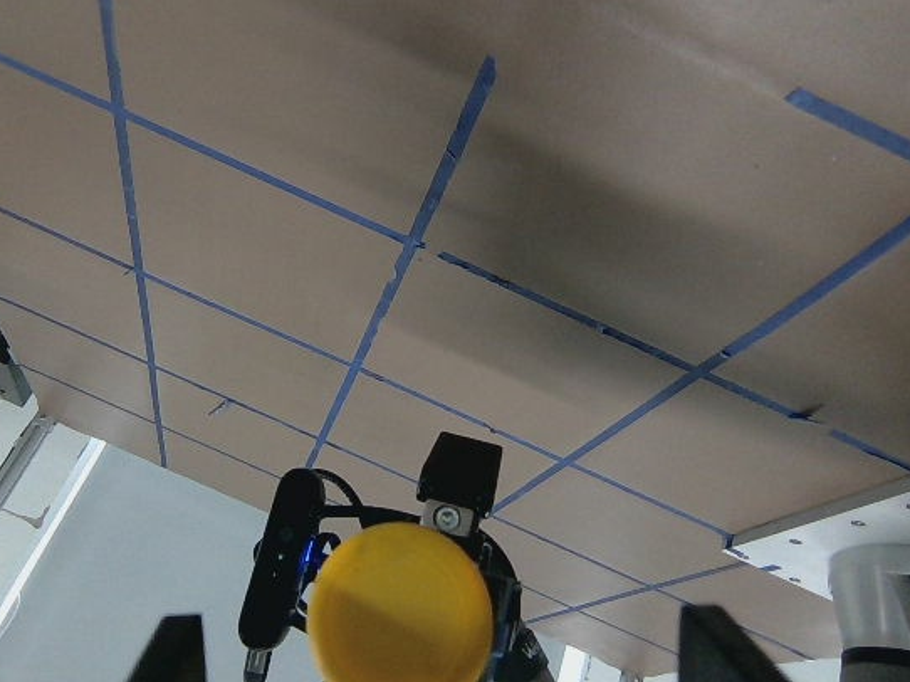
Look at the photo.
Please report the distance between the fingertips and the cap at (397, 619). In cm, please.
2.1 cm
